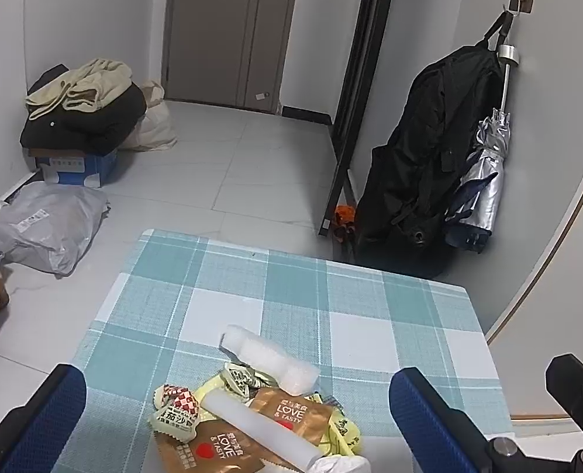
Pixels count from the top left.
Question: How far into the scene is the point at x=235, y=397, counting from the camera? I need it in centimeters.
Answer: 26.7 centimeters

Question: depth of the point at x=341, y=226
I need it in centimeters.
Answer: 121.6 centimeters

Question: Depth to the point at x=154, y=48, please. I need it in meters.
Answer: 2.112 meters

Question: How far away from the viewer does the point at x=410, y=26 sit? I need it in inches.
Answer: 37.3 inches

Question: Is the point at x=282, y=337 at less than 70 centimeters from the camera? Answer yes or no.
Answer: yes

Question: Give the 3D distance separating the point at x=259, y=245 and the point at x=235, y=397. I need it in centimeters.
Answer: 90.4 centimeters

